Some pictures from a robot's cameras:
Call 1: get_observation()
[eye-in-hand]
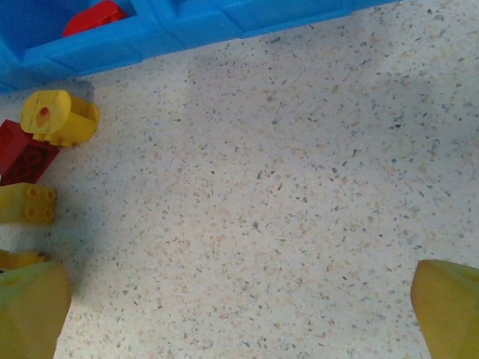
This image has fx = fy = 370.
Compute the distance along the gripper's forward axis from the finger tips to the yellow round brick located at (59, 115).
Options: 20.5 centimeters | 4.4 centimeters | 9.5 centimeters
20.5 centimeters
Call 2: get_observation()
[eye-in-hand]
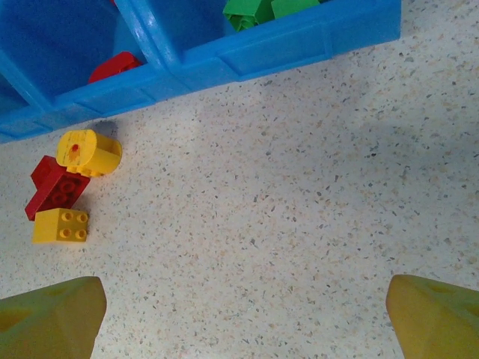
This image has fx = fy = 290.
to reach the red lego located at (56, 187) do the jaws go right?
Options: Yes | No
No
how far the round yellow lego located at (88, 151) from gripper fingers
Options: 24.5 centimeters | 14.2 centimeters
24.5 centimeters
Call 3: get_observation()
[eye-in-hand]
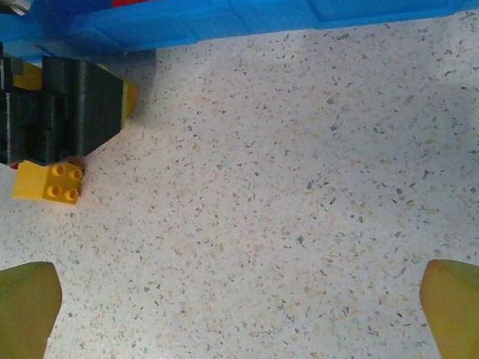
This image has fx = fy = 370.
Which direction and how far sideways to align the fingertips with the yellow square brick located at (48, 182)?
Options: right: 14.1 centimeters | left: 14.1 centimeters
left: 14.1 centimeters
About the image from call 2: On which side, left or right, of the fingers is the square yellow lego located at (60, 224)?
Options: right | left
left
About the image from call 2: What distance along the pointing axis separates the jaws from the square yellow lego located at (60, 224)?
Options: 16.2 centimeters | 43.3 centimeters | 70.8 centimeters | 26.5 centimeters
16.2 centimeters
